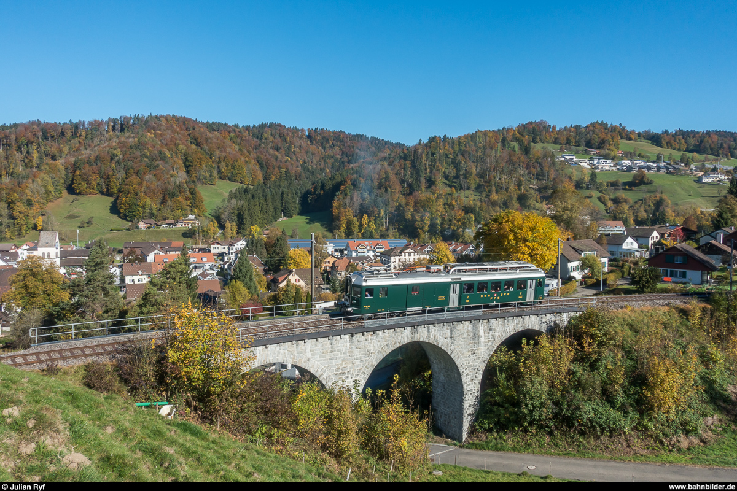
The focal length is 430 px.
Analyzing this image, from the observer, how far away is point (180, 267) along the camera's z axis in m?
37.9

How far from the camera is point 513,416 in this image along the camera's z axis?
74.8 ft

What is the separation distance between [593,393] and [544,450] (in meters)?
4.10

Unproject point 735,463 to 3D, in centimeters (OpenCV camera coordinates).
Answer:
(1700, 1009, 1981)

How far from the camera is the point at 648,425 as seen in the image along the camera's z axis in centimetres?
2175

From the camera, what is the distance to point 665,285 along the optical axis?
4197 centimetres

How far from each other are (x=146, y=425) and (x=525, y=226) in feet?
117

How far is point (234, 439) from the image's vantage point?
12688 mm

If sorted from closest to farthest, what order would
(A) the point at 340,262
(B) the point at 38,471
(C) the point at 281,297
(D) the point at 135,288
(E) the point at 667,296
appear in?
(B) the point at 38,471, (E) the point at 667,296, (C) the point at 281,297, (D) the point at 135,288, (A) the point at 340,262

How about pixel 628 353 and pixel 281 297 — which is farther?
pixel 281 297

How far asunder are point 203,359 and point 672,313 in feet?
104

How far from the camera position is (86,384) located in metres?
13.5

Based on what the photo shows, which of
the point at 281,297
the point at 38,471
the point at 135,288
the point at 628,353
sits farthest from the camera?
the point at 135,288

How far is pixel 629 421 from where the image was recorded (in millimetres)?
21891

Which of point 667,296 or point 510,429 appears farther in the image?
point 667,296

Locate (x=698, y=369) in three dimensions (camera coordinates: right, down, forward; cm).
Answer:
(1918, 720, 2489)

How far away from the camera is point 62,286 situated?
37656 mm

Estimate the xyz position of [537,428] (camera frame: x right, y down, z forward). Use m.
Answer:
(8.85, 9.59, 22.45)

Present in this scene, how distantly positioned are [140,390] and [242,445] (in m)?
4.05

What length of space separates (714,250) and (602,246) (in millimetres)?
22255

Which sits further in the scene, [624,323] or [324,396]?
[624,323]

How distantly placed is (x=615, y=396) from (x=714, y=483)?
558 cm

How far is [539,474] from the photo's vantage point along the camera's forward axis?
62.9ft
